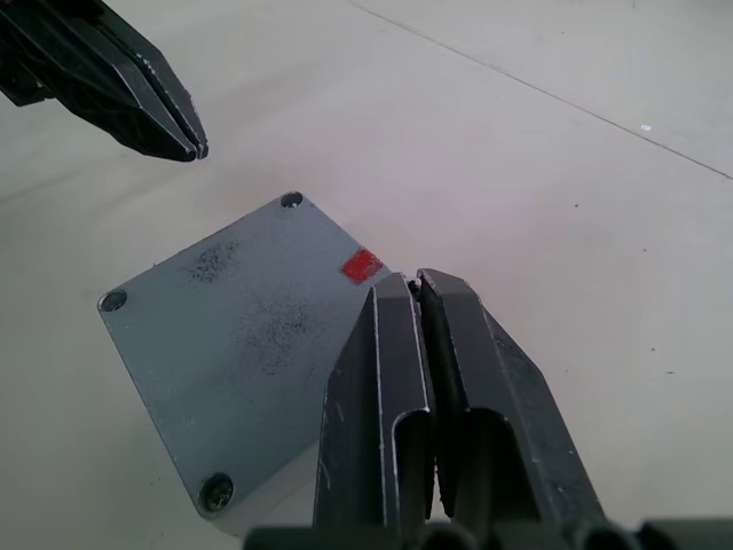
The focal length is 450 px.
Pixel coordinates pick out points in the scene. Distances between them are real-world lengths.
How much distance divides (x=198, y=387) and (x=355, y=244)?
6.3 cm

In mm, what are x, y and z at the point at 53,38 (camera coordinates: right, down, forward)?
(-94, -71, 135)

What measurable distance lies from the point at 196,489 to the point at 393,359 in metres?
0.06

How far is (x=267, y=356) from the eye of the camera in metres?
0.11

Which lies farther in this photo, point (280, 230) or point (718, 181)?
point (718, 181)

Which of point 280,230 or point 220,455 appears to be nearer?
point 220,455

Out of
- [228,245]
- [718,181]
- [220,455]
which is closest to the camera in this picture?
[220,455]

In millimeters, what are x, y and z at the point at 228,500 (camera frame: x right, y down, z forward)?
(-28, 47, 93)

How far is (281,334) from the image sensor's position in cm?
11.8

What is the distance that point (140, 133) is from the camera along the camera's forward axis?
148mm

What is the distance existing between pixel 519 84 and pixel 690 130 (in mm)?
103

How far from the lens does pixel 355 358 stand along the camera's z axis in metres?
0.07

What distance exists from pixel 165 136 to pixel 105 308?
0.188 feet

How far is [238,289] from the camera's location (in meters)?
0.13

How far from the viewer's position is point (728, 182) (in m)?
0.23

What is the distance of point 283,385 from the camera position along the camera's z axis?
10.9 cm

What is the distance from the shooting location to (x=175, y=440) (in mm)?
102

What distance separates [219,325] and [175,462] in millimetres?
35

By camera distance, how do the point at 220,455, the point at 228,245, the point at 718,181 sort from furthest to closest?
the point at 718,181 → the point at 228,245 → the point at 220,455

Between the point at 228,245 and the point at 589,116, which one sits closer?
the point at 228,245

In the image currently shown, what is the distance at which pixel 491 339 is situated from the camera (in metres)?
0.07

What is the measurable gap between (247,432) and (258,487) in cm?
1.2

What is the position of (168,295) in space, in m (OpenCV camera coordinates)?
(-0.057, 0.007, 0.132)
